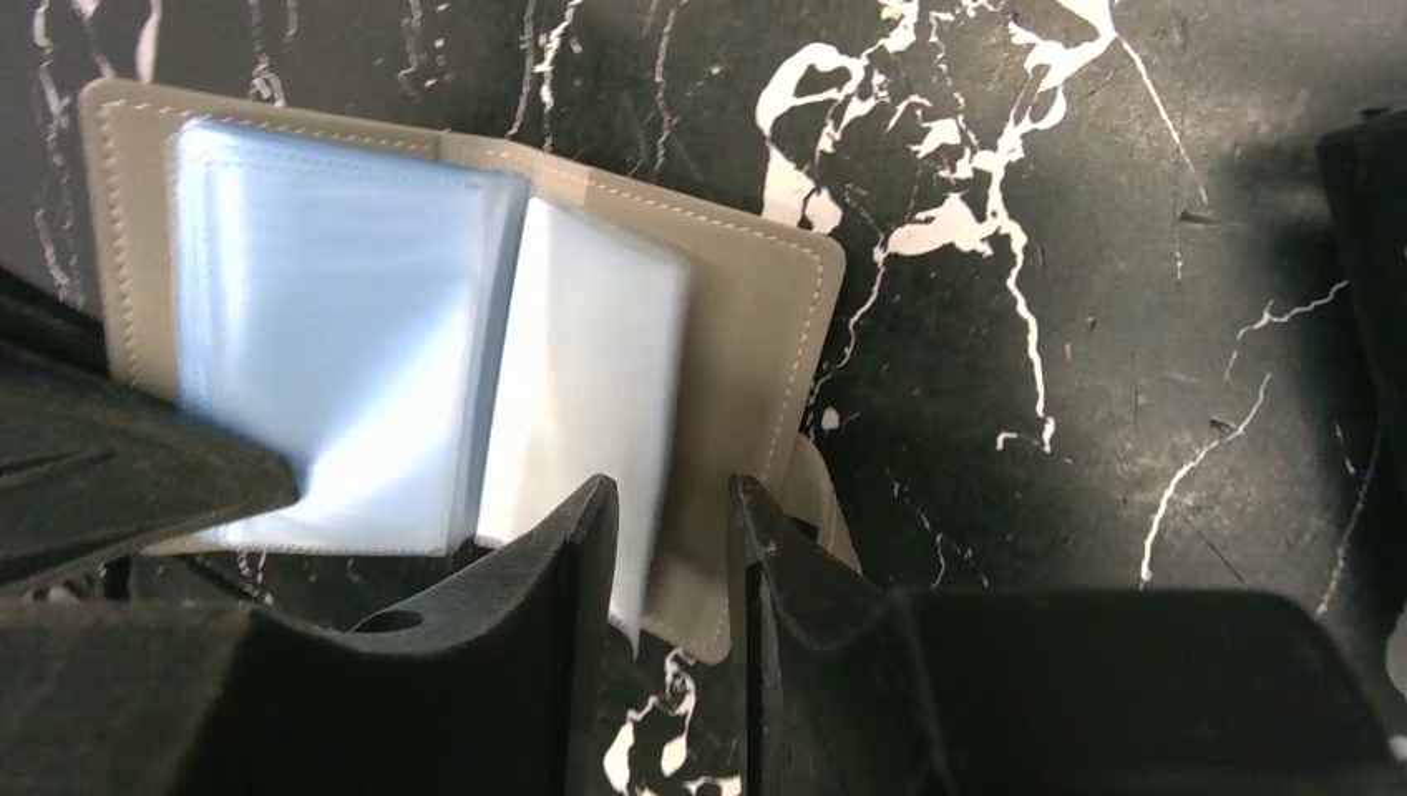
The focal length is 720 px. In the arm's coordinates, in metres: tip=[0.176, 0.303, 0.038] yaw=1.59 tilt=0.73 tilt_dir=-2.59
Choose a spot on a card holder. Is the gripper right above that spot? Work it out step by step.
Card holder: at (344, 247)
Going straight down, the gripper lands at: (703, 462)
Offset right in the image: about -0.059 m
Offset up in the image: about 0.049 m
Image right, in the arm's axes = (cos(yaw), sin(yaw)) = (cos(1.59), sin(1.59)) = (-0.019, 1.000)
Image up, in the arm's axes = (-sin(yaw), cos(yaw)) = (-1.000, -0.019)
Move = offset right * image right + offset up * image up = -0.059 * (-0.019, 1.000) + 0.049 * (-1.000, -0.019) = (-0.048, -0.060) m
New position = tip + move = (0.176, 0.303) + (-0.048, -0.060) = (0.128, 0.243) m
Length of the move = sqrt((-0.048)^2 + (-0.060)^2) = 0.077 m
Lined up (within 0.02 m)? 0.077 >= 0.02, so no
